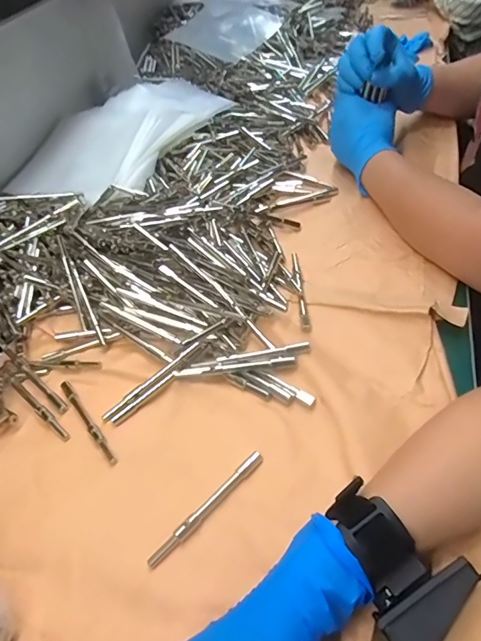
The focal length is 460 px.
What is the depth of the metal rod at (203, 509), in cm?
34.7
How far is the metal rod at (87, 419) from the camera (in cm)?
42.0
